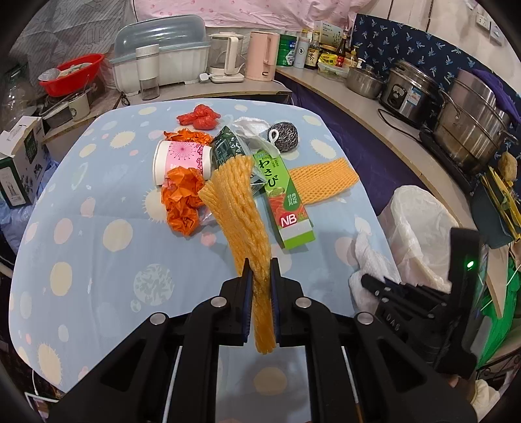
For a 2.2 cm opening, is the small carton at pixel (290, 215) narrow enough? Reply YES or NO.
NO
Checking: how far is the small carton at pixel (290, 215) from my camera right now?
0.241 m
